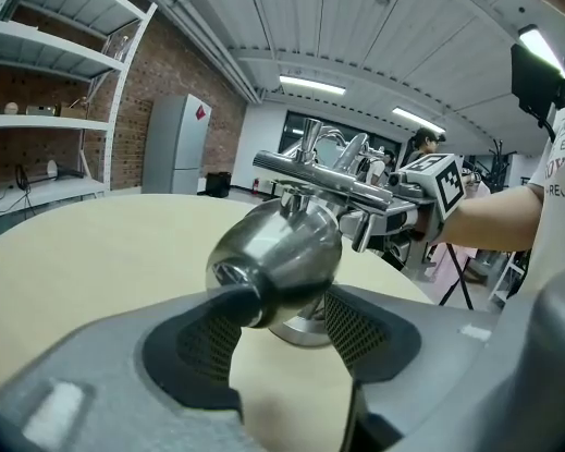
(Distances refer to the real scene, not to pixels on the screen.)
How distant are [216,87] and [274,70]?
1129 millimetres

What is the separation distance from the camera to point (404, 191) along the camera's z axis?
0.186m

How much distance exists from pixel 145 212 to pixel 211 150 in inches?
114.11

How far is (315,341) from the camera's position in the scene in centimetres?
18.6

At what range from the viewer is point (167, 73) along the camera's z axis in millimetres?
1159

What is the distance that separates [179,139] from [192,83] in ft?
3.877

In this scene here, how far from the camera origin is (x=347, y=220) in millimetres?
178

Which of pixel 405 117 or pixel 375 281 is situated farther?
pixel 405 117

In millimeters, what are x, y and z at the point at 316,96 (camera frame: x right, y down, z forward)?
(774, -2872, 2960)

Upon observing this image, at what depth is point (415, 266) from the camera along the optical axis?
0.650ft

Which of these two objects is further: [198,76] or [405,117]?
[405,117]

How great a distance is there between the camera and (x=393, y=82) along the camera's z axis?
1.614 meters

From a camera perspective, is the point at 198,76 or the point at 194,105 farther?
the point at 198,76

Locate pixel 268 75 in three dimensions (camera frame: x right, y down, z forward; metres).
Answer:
(-0.267, -2.937, 2.438)

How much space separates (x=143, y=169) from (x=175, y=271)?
76.37 inches

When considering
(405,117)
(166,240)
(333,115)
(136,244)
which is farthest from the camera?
(333,115)

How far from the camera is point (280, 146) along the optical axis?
3657 millimetres

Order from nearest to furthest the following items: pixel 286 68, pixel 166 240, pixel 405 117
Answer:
pixel 166 240 < pixel 286 68 < pixel 405 117

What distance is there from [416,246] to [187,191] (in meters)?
2.042

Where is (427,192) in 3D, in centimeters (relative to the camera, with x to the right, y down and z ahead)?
(17.9, -3.8, 16.1)

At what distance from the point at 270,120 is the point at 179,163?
286.9cm

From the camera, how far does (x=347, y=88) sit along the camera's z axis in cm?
232.6

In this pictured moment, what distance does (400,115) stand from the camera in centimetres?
259.5
